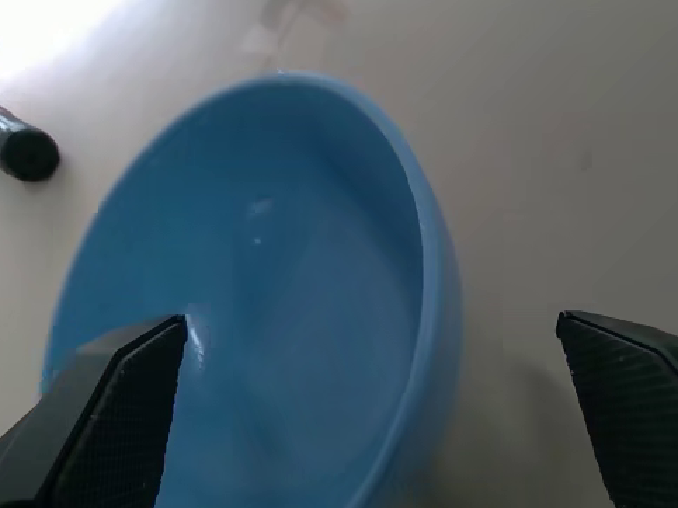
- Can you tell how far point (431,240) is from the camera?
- 102mm
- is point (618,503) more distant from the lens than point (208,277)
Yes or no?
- no
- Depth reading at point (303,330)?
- 167mm
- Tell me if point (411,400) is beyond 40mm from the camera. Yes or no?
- yes
